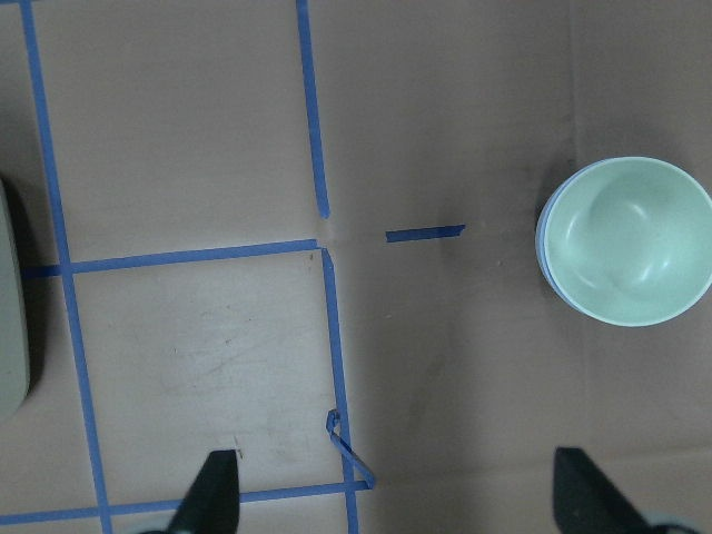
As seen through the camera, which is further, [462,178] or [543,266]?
[462,178]

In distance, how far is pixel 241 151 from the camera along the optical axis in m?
0.460

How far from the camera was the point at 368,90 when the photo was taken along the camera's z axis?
45.7 centimetres

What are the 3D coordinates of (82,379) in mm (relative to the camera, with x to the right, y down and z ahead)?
(-259, 106, 479)

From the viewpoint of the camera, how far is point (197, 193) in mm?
463

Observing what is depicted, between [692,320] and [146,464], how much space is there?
53.9cm

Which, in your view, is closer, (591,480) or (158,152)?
(591,480)

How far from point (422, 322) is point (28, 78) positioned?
0.412m

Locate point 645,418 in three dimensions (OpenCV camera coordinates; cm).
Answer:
(27.6, 14.8, 49.8)

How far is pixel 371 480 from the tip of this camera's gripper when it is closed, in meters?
0.361

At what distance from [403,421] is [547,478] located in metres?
0.154

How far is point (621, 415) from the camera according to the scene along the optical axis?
19.55 inches

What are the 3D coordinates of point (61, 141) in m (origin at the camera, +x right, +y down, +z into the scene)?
(-0.265, -0.110, 0.455)

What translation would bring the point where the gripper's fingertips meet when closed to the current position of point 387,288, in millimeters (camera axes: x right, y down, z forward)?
(13, -38, 316)

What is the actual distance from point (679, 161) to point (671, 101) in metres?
0.055

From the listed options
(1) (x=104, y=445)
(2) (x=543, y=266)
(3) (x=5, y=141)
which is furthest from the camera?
(1) (x=104, y=445)

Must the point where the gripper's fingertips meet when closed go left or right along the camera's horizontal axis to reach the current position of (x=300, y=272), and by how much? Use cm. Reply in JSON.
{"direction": "left", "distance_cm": 6.7}

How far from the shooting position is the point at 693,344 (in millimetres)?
492

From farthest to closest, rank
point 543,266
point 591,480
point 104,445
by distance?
1. point 104,445
2. point 543,266
3. point 591,480

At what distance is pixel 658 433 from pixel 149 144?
0.551m

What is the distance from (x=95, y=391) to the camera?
48.0 centimetres

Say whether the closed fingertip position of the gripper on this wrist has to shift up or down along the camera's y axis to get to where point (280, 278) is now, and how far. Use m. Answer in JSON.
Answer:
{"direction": "up", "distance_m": 0.047}

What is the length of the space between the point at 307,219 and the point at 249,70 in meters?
0.140

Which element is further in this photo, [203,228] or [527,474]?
[527,474]

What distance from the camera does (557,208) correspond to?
44.9 centimetres

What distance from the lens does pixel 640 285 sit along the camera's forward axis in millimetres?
460

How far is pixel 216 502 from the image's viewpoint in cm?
12.4
